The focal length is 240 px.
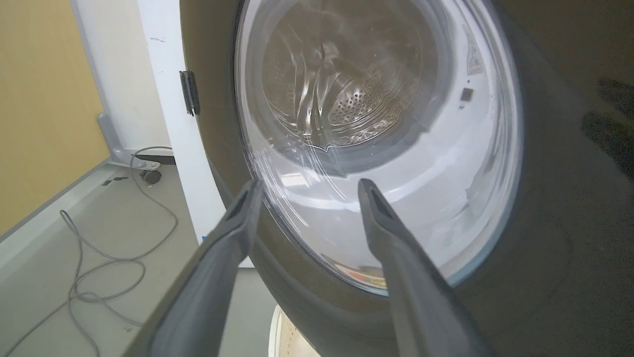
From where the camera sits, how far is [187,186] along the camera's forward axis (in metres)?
0.475

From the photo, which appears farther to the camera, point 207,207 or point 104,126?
point 104,126

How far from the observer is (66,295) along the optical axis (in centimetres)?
55.7

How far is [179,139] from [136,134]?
72.5 cm

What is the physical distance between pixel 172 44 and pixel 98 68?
756mm

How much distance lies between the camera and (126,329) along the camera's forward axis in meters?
0.504

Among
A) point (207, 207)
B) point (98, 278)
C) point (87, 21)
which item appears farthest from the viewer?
point (87, 21)

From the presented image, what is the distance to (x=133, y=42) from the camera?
2.542 feet

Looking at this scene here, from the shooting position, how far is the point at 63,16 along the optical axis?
684 mm

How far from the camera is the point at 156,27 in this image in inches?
12.73

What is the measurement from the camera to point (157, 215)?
798mm

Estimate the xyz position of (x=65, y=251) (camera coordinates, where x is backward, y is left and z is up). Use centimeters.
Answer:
(-66.1, 71.3, -22.6)

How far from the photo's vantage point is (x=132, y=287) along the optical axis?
585 millimetres

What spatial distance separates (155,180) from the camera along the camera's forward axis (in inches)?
37.00

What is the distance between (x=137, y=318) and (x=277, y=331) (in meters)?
0.385

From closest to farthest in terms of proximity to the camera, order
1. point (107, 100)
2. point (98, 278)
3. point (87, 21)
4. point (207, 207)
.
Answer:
point (207, 207)
point (98, 278)
point (87, 21)
point (107, 100)

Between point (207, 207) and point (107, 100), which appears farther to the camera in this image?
point (107, 100)

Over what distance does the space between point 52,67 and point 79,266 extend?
1.942 feet

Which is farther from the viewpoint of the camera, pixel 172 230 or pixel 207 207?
pixel 172 230

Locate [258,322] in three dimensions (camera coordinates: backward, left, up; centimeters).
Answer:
(-53.2, 12.4, -33.2)

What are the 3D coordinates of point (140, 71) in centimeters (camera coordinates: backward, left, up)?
(-82.7, 60.5, 35.2)

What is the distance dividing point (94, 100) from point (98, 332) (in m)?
0.765

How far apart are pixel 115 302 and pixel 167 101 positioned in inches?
20.22
